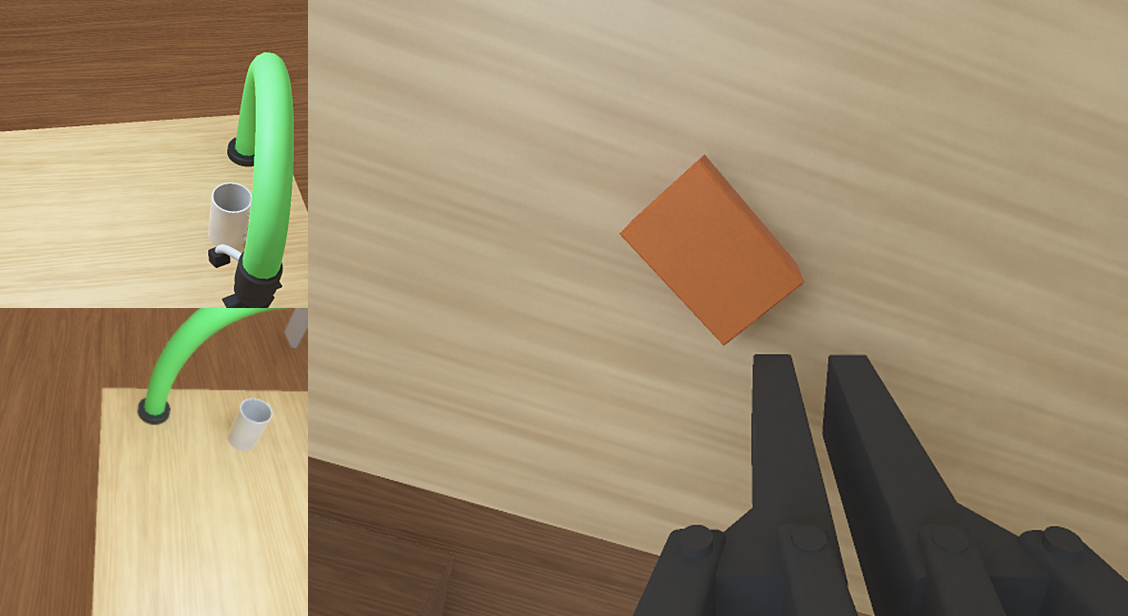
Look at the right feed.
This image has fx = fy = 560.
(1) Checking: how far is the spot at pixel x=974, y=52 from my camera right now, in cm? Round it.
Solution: 13 cm
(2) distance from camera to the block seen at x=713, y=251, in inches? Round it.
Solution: 5 in
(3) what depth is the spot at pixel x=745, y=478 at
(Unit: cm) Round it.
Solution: 17 cm
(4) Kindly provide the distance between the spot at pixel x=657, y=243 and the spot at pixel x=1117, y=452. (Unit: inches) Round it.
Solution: 6 in
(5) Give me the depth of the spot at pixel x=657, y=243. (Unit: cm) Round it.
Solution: 13 cm
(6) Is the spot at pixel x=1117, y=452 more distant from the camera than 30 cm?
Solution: No
